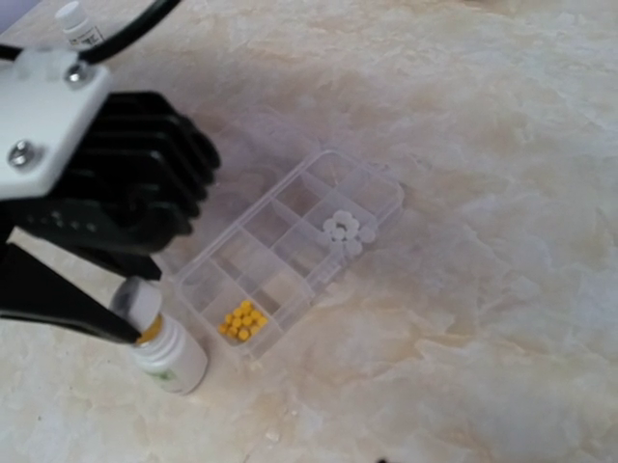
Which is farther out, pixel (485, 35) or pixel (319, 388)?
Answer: pixel (485, 35)
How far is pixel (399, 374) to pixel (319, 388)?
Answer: 3.9 centimetres
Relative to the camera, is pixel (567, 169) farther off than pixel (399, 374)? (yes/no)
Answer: yes
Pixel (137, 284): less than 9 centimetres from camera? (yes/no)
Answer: no
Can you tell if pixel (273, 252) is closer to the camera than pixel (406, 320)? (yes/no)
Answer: no
